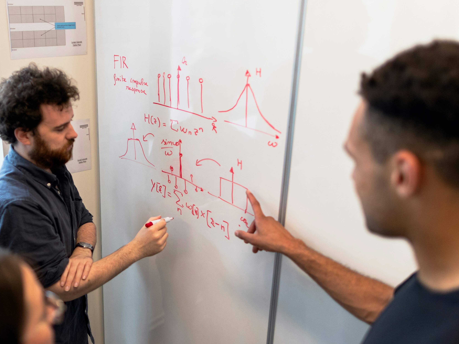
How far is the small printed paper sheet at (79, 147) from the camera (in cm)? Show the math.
Opposite edges: (78, 119), (78, 172)
True size ≈ 21.1 cm
Size in the image = 172 - 119 = 53 px
Focal length ≈ 470 px
Distance from the camera = focal length * true size / size in the image = 470 * 21.1 / 53 = 187.1 cm
